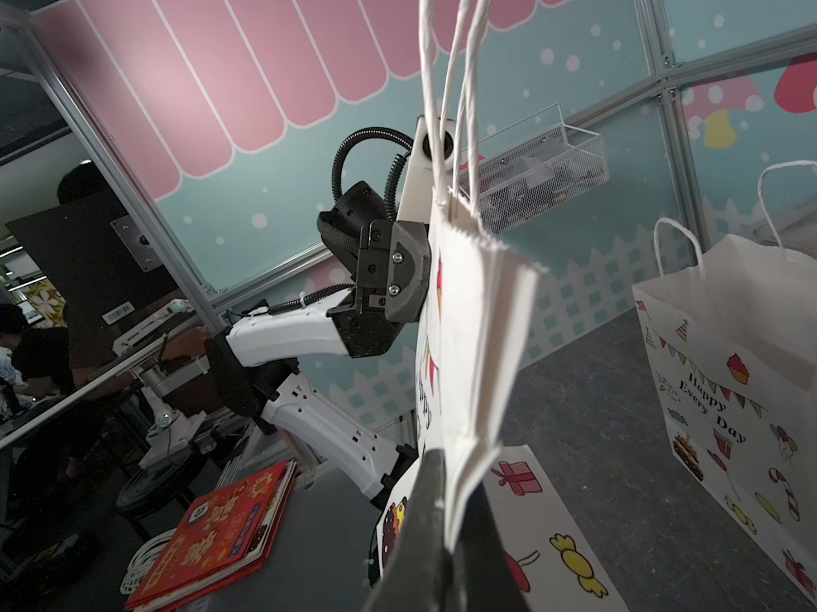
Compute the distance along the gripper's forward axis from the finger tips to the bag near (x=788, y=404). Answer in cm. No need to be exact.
Projected onto the approach axis, the distance from the fingertips to the bag near (x=788, y=404) comes to 15 cm.

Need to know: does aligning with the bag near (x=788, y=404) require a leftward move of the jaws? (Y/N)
N

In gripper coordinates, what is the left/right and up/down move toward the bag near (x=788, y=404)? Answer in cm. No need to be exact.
To center the bag near (x=788, y=404) on the tool axis, the gripper moves 26 cm to the right and 13 cm down.

